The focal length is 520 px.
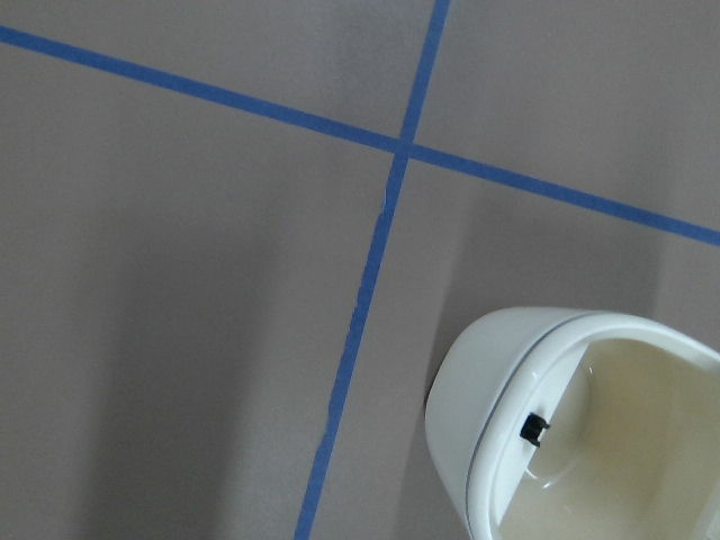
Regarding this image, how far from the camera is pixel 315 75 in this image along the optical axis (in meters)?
0.35

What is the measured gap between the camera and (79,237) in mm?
334

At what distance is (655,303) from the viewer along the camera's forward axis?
0.37 metres

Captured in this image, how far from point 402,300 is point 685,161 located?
8.88 inches

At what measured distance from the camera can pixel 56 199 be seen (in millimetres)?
333

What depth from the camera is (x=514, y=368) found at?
240 millimetres

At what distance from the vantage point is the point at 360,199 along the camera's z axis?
13.73 inches

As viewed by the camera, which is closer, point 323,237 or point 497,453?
point 497,453

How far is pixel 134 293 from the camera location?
1.103 feet

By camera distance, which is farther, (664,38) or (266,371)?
(664,38)

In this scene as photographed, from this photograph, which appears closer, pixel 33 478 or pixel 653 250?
pixel 33 478

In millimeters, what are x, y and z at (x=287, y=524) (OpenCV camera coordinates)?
(-49, 169, 343)

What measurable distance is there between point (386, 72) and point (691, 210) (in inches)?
9.30

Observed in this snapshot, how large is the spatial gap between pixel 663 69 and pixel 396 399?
11.75 inches

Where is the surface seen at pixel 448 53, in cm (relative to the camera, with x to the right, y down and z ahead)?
(5.9, -14.6, 35.4)

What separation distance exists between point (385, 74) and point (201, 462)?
0.932 feet

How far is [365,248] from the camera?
0.35m

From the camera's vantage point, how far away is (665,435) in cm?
30.3

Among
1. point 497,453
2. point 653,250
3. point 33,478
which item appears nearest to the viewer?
point 497,453

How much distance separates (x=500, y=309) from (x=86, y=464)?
0.937ft

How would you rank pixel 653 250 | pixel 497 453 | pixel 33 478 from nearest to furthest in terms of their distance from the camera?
1. pixel 497 453
2. pixel 33 478
3. pixel 653 250

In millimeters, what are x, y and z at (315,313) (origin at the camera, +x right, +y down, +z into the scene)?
(-31, 30, 346)

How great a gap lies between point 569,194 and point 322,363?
0.21 metres
